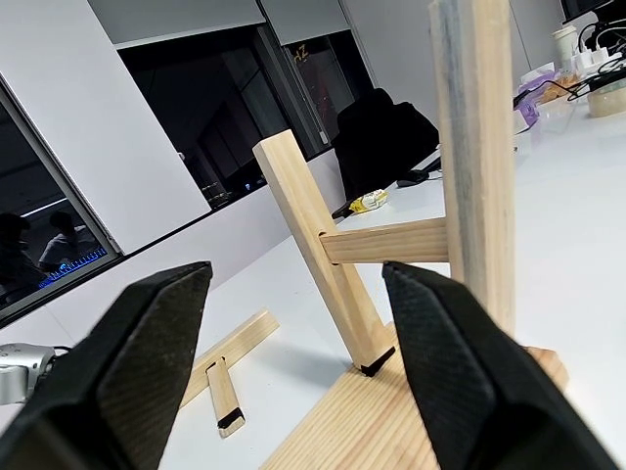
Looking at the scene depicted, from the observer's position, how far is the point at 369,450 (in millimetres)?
190

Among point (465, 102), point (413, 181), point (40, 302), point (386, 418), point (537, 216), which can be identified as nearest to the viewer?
point (465, 102)

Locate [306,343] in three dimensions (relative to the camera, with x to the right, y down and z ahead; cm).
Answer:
(0.3, 11.5, 37.9)

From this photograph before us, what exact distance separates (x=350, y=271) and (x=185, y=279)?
191 millimetres

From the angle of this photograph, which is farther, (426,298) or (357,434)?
(357,434)

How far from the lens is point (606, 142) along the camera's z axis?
47.7 cm

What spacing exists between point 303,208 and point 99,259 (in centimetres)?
143.6

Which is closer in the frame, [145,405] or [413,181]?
[145,405]

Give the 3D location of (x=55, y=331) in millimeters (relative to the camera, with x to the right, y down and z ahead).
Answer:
(-918, 290, 1095)

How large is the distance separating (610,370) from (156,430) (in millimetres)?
249

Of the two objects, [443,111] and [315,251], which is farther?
[315,251]

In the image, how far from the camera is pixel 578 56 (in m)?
1.026

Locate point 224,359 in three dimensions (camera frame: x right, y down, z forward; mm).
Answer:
(-111, 150, 417)

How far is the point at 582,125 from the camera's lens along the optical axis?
61.0cm

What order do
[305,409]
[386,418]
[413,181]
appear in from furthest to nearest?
[413,181]
[305,409]
[386,418]

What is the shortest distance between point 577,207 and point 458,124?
0.340 metres

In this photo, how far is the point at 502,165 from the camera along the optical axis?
14.0 cm

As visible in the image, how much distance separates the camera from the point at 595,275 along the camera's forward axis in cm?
25.0

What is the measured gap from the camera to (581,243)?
29.5cm

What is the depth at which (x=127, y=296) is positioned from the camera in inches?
2.81

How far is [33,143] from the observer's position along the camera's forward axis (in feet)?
3.903

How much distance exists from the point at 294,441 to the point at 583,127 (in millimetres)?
786

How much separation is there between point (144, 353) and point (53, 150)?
1.519 metres
